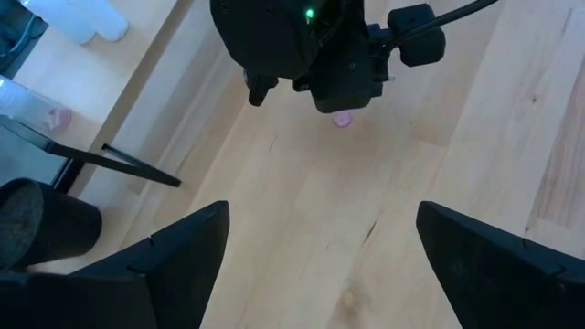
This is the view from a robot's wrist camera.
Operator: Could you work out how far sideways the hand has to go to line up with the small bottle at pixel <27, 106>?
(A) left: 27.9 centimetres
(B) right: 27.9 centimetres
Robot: A
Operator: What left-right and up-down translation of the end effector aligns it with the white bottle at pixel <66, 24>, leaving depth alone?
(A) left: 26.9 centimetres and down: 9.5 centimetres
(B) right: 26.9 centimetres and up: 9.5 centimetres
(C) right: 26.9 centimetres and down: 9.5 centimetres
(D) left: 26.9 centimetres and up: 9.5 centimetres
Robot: D
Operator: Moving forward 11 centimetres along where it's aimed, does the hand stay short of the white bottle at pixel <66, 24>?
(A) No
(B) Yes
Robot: B
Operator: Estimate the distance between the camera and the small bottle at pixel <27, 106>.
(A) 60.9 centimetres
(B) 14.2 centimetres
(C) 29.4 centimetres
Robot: C
